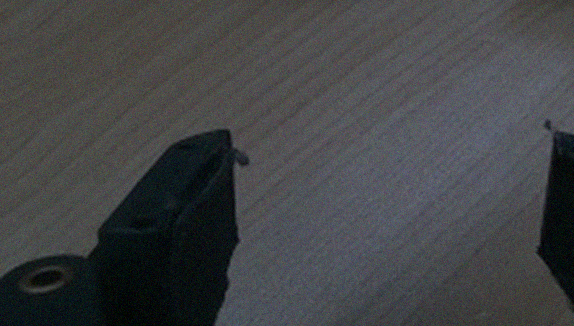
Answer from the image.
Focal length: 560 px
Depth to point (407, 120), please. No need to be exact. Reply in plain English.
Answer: 6 inches, roughly.
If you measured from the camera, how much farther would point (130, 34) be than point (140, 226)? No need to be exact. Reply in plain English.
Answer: It's 5 inches deeper.
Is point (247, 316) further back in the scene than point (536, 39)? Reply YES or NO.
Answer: NO.
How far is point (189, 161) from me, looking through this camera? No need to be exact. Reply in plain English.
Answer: 3 inches.
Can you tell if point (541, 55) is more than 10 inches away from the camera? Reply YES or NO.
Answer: NO.
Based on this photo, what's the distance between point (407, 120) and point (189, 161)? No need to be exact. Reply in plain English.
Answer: Approximately 3 inches.
